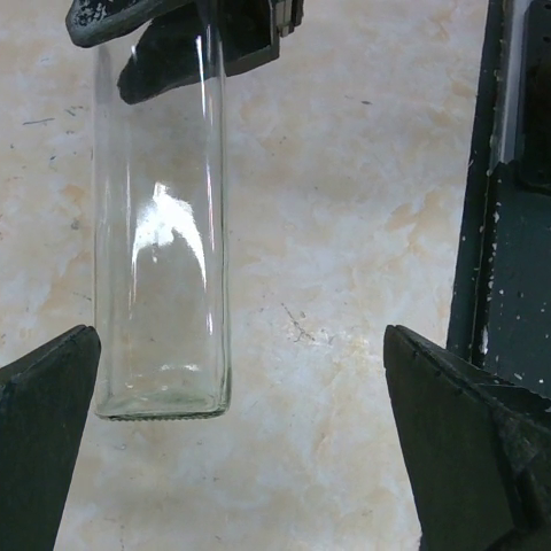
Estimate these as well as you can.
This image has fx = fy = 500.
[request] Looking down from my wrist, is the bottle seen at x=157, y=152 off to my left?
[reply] yes
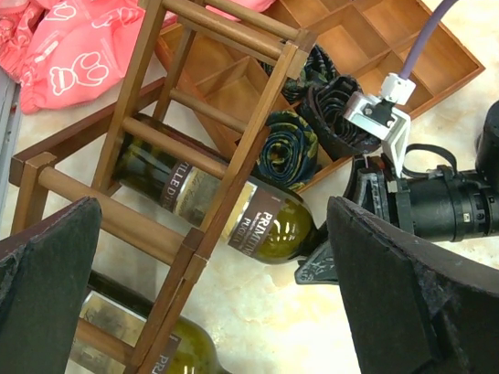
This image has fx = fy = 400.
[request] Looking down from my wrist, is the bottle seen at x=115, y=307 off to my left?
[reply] yes
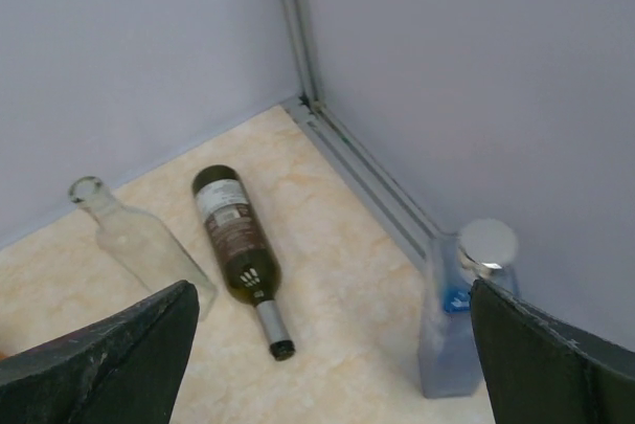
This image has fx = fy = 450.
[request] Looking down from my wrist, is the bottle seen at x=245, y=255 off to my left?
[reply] yes
